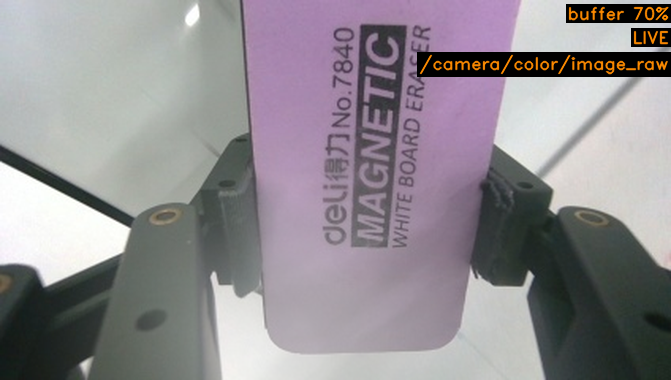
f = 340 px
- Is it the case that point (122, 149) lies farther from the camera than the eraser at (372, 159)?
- yes
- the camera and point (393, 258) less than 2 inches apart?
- no
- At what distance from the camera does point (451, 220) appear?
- 3.6 inches.
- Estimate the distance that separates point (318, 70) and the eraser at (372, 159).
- It comes to 1.0 inches.
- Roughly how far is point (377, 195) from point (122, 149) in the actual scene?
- Approximately 8.7 inches.
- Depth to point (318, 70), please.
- The depth is 3.1 inches.
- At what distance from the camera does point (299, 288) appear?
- The depth is 3.8 inches.
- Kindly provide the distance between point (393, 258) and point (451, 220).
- About 0.7 inches apart.
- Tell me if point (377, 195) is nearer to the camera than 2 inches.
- no
